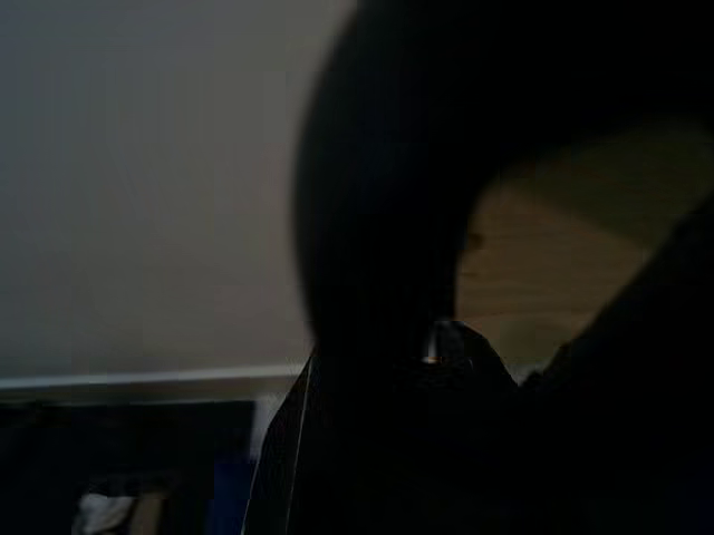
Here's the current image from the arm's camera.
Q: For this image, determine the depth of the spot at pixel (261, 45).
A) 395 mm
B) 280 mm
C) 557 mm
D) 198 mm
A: A
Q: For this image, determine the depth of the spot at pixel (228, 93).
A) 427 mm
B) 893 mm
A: A
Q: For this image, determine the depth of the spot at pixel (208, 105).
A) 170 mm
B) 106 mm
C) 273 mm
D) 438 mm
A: D
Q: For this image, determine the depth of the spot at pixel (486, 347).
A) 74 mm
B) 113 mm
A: B
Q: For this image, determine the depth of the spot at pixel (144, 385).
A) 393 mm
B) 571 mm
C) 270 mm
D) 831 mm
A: D
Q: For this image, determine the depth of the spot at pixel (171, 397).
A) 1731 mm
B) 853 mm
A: B
